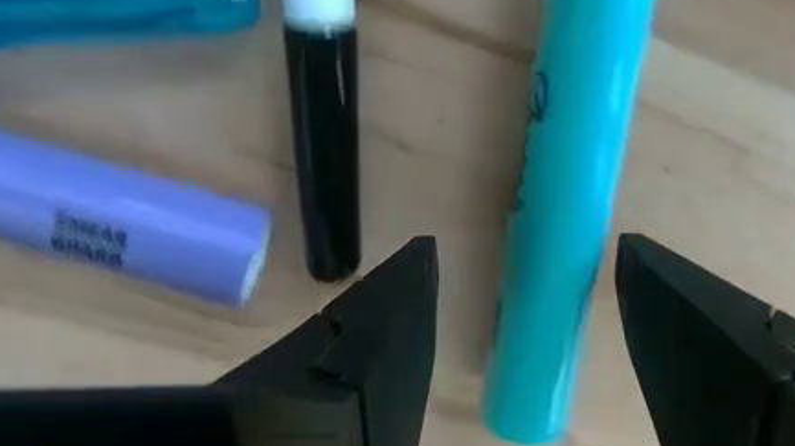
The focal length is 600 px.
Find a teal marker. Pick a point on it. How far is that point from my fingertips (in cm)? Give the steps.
Where the fingertips would meet: at (534, 261), depth: about 10.9 cm
Teal marker: at (568, 138), depth: about 9.7 cm
Ahead = object depth - fingertip depth = 9.7 - 10.9 = -1.2 cm
Right of the fingertips: about 0.4 cm
Down from the fingertips: about -2.2 cm
Total distance = sqrt(ahead^2 + right^2 + down^2) = sqrt((-1.2)^2 + 0.4^2 + (-2.2)^2) = 2.5 cm
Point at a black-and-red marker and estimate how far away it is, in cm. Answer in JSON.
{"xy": [325, 101], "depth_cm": 9.9}
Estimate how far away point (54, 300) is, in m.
0.12
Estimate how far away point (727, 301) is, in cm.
7.7
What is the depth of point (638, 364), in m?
0.10
